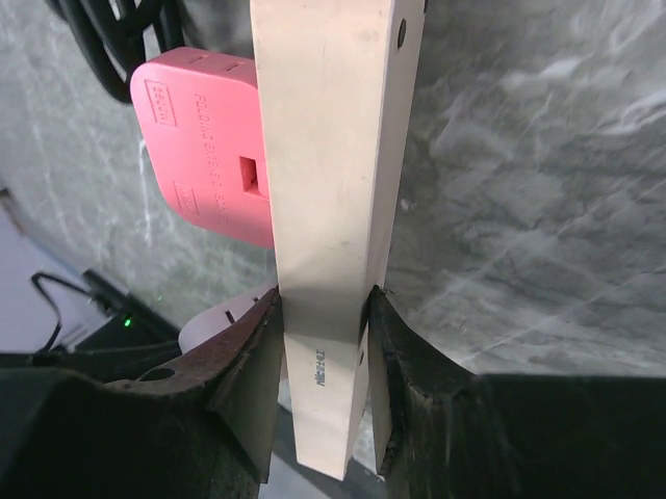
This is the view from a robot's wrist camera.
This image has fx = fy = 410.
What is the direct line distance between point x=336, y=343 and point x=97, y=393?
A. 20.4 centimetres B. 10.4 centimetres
B
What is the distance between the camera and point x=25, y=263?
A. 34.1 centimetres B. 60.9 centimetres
B
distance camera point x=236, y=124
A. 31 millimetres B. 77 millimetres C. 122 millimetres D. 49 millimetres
C
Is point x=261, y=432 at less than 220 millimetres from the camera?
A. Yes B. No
A
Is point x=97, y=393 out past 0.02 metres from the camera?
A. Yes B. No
A
